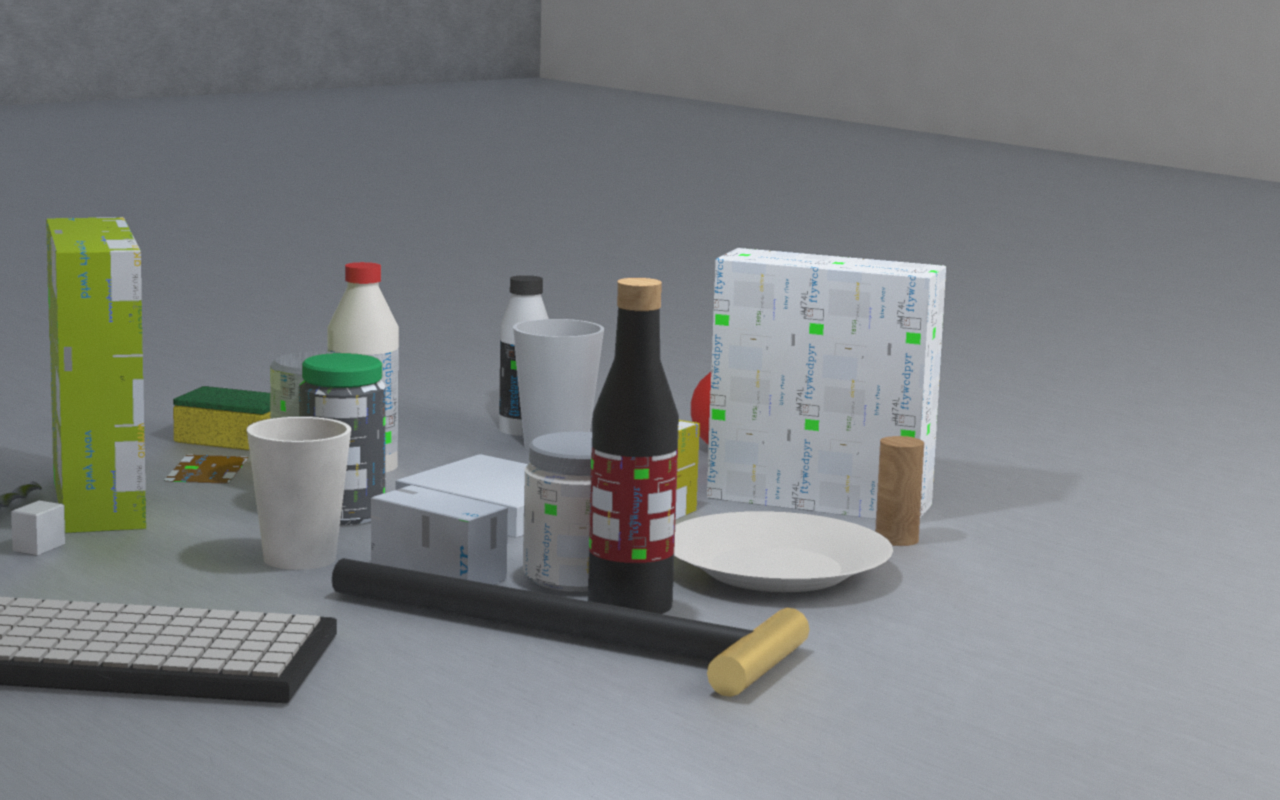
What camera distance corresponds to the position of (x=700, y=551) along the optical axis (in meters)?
1.738

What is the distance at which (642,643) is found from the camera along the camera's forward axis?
5.030 feet

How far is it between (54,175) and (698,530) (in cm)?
214.5

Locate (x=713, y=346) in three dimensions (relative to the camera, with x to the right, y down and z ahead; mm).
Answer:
(60, -43, 1884)

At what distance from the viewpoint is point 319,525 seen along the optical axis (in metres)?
1.688

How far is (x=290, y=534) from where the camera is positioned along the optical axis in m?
1.684

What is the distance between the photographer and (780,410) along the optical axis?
1876 millimetres

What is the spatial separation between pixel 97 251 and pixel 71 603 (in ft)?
0.989

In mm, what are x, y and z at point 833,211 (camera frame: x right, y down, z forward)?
(291, -284, 3497)

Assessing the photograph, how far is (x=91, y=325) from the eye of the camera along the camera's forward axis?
1.734m

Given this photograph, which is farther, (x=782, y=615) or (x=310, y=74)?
(x=310, y=74)

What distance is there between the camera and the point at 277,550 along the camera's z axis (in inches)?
66.60

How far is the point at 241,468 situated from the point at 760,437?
442 mm

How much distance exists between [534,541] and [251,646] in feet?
0.845

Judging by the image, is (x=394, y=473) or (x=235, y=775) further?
(x=394, y=473)

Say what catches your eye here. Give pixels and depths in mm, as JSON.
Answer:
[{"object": "plate", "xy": [779, 549], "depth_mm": 1764}, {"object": "cylinder", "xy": [899, 489], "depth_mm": 1786}]

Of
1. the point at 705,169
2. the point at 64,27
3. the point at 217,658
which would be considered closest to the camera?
the point at 217,658

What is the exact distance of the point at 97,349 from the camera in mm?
1740
